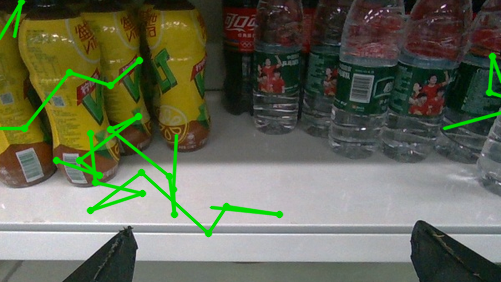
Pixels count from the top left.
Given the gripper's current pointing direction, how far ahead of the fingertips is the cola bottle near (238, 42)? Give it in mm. It's 420 mm.
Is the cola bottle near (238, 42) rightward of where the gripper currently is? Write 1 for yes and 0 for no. 0
